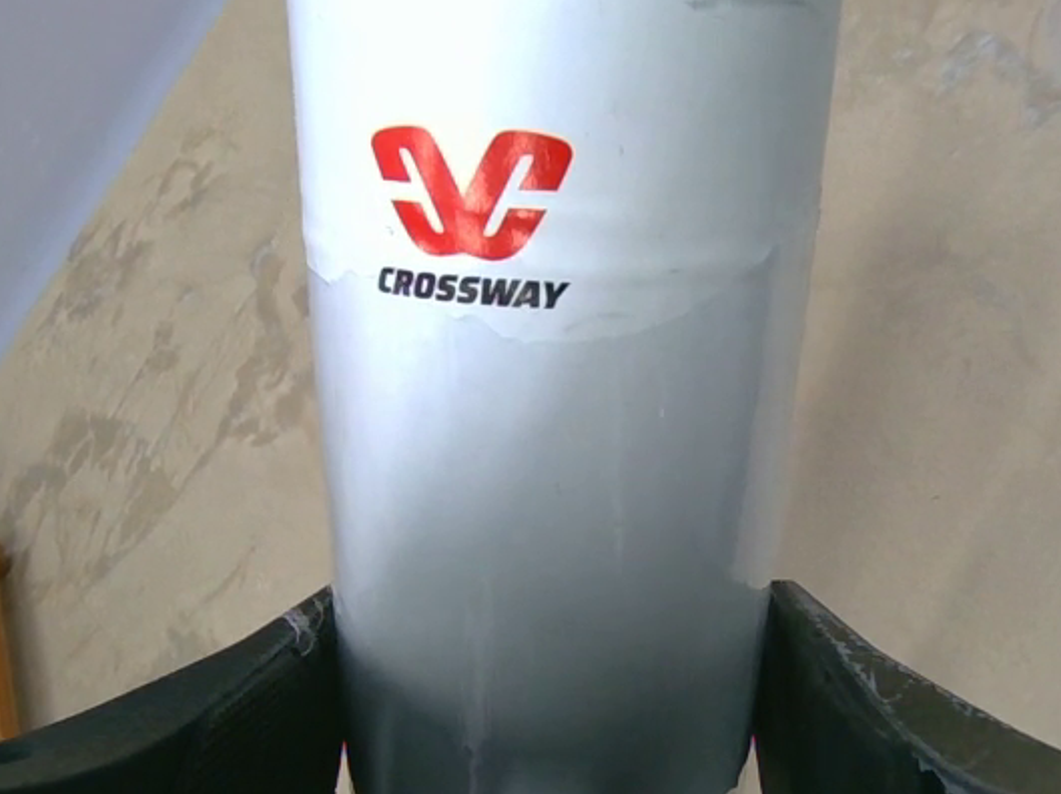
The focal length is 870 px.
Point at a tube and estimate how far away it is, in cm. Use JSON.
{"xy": [562, 117], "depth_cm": 8.1}
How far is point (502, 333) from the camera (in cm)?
8.9
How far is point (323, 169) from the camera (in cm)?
9.2
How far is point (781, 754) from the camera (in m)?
0.131
